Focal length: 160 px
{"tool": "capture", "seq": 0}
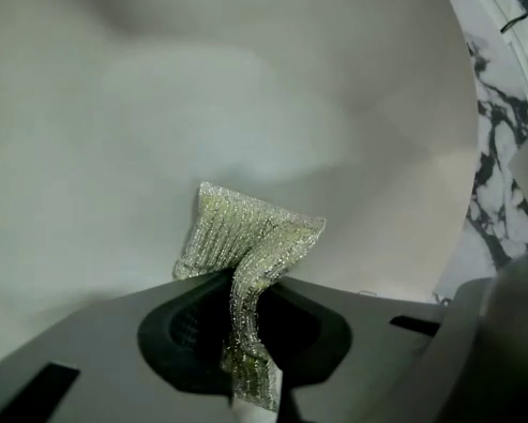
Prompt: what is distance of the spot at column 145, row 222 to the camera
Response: 7.5 centimeters.

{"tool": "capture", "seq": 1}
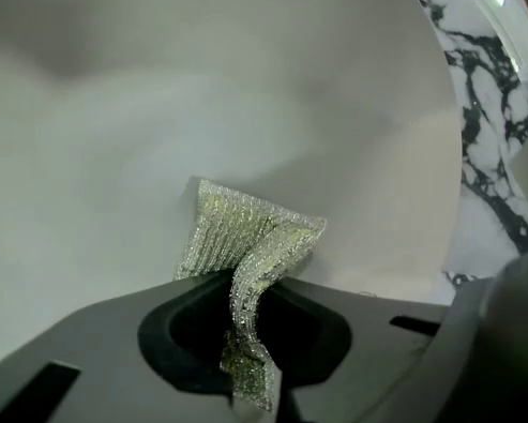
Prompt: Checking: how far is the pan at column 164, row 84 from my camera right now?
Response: 6.2 centimeters.

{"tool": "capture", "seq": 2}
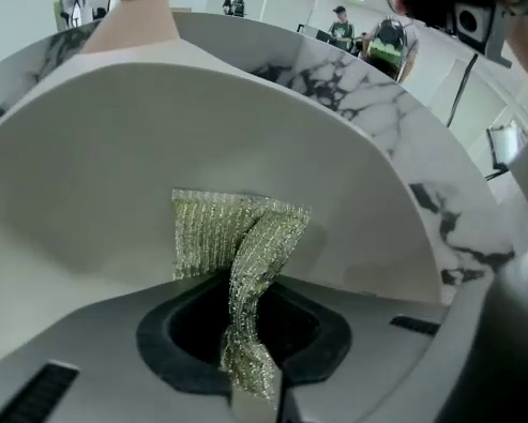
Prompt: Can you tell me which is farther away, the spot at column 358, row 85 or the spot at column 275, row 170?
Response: The spot at column 358, row 85.

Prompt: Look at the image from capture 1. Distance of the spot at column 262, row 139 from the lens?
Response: 8.8 centimeters.

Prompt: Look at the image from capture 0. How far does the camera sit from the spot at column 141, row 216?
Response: 7.3 centimeters.

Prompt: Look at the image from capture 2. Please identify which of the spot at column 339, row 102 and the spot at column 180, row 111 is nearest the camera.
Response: The spot at column 180, row 111.

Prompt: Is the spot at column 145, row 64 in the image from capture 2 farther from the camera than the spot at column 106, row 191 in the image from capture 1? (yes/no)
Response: No.

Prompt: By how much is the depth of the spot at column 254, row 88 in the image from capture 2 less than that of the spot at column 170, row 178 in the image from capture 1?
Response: 2.2 centimeters.

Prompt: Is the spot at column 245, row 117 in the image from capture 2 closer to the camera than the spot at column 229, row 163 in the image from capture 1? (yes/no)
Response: Yes.

